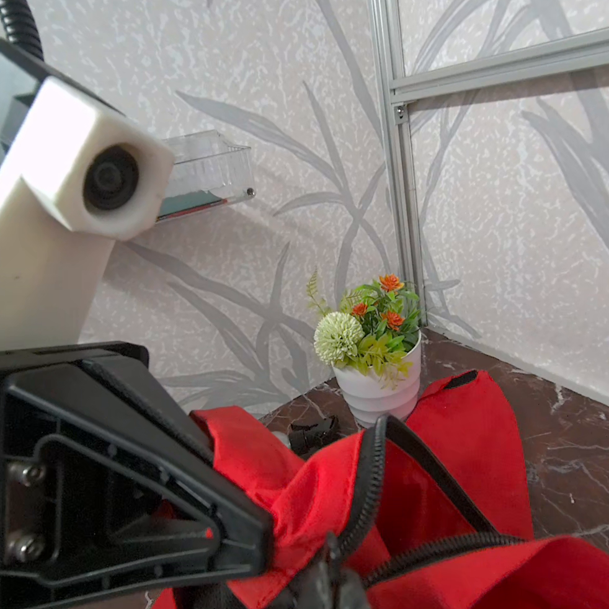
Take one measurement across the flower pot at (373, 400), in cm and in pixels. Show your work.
Real size ≈ 10.4 cm
Opposite edges: (346, 401), (419, 375)
Size in the image = √((419 - 346)² + (401 - 375)²) = 77 px
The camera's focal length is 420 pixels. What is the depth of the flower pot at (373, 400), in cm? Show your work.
Depth = focal length · real size / size in the image = 420 · 10.4 / 77 = 56.7 cm
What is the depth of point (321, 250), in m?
0.727
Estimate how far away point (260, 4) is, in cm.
56.7
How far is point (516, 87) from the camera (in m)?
0.531
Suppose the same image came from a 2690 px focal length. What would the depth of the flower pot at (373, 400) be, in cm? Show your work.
Depth = focal length · real size / size in the image = 2690 · 10.4 / 77 = 363.3 cm
